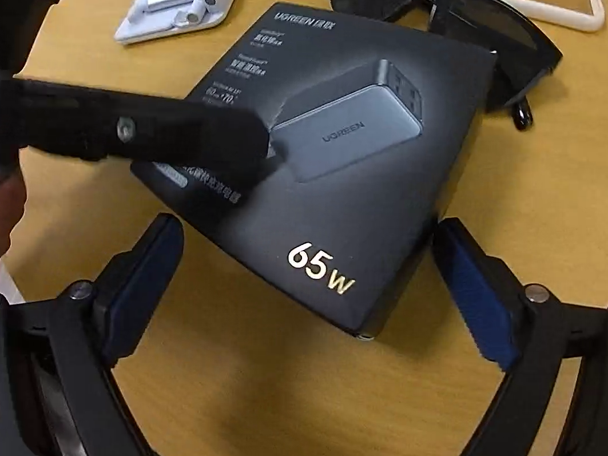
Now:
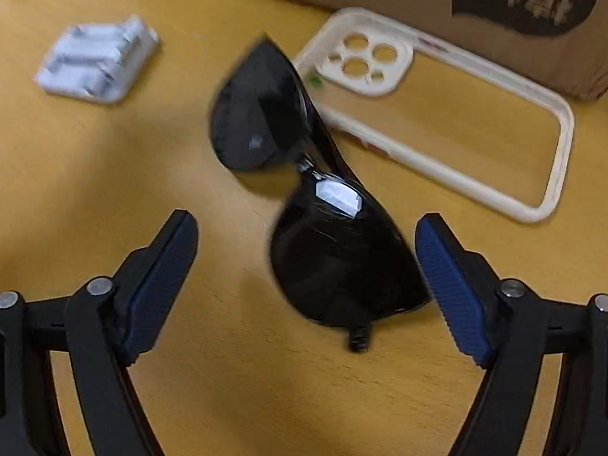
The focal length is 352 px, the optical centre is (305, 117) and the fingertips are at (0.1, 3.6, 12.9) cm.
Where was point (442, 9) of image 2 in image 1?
out of view
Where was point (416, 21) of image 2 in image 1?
out of view
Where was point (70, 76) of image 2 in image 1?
[158, 20]
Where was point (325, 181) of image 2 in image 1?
out of view
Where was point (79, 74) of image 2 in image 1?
[169, 15]
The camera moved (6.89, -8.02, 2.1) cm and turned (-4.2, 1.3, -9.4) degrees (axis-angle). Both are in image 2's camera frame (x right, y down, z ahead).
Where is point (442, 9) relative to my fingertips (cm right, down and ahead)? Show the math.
Same point in image 1: out of view, so can't triangulate
Depth by eye ≈ 16.7 cm
Right of the camera ≈ 7.1 cm
Down from the camera ≈ -5.6 cm
From the fingertips = (right, down, depth) - fingertips = (7.1, -5.6, 16.7) - (0.1, 3.6, 12.9) = (7.0, -9.2, 3.8) cm
Is that point where the fingertips would close? no
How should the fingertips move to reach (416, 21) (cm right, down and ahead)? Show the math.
Same point in image 1: out of view, so can't triangulate
Depth by eye ≈ 18.5 cm
Right of the camera ≈ 6.2 cm
Down from the camera ≈ -5.4 cm
From the fingertips = (right, down, depth) - fingertips = (6.2, -5.4, 18.5) - (0.1, 3.6, 12.9) = (6.1, -9.0, 5.6) cm
Is that point where the fingertips would close? no
